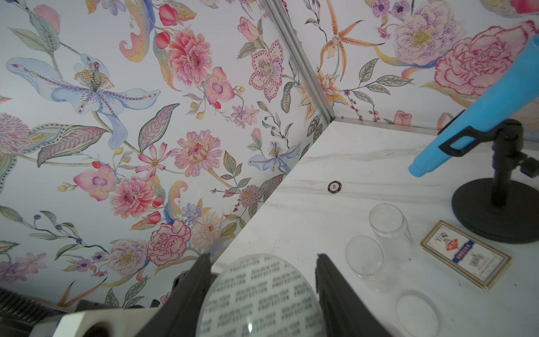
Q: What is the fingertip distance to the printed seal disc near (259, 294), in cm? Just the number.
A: 1.7
